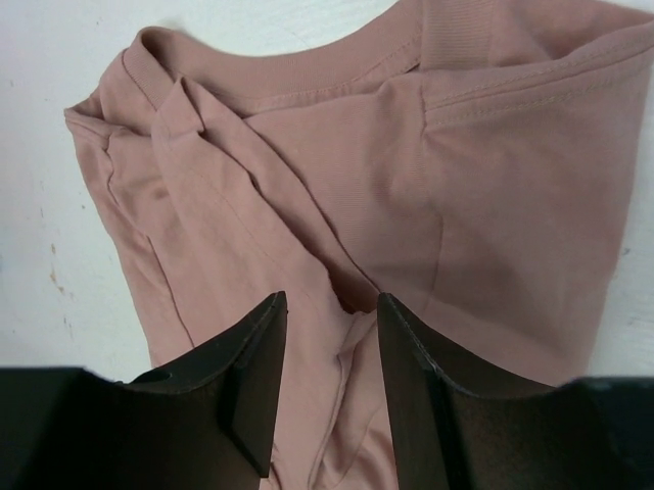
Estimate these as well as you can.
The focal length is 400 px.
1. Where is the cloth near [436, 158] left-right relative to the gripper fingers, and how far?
right 3.7 cm
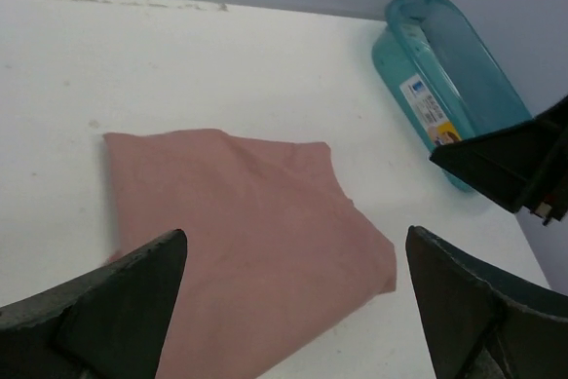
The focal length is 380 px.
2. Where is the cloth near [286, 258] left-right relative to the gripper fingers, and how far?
left 2.3 cm
